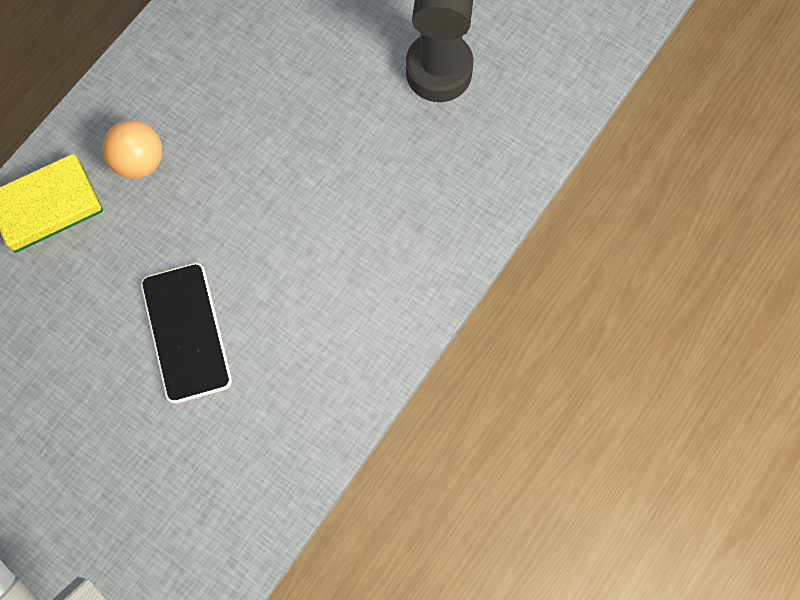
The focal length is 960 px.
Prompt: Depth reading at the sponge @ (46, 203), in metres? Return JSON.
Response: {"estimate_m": 1.092}

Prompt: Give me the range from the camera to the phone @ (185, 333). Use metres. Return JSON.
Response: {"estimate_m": 1.066}

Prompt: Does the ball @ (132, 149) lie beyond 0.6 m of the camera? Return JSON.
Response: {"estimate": true}

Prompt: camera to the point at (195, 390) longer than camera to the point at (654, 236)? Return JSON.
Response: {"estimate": false}

